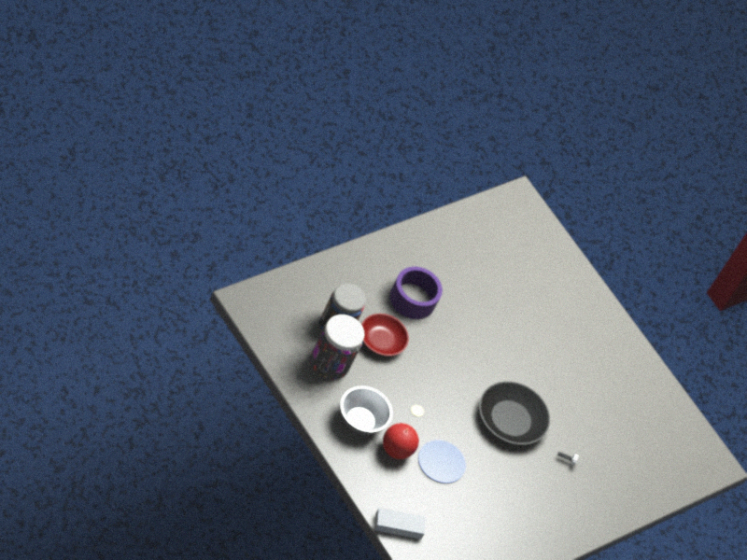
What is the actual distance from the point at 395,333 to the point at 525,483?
39.3cm

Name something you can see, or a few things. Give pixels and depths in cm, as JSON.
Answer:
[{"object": "plate", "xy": [514, 413], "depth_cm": 502.8}]

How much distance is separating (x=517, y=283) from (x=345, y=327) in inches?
19.15

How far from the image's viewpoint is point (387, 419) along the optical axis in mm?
4895

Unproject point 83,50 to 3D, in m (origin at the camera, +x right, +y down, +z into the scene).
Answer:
(-0.709, -0.561, 6.347)

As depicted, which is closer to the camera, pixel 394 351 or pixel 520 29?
pixel 394 351

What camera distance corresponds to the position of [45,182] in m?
6.079

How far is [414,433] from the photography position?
191.38 inches

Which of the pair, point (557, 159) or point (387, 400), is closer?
point (387, 400)

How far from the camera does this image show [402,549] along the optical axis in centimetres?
477.6

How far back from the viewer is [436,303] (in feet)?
16.688

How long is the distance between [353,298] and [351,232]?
4.307ft

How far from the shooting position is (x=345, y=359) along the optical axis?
4895 mm

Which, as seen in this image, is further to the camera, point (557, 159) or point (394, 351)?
point (557, 159)

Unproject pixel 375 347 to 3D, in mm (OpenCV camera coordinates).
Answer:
(5, 131, 5023)

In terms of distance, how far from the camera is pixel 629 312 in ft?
20.864

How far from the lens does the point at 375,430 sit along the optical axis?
486.1 cm

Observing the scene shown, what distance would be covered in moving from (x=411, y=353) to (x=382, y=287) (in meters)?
0.159
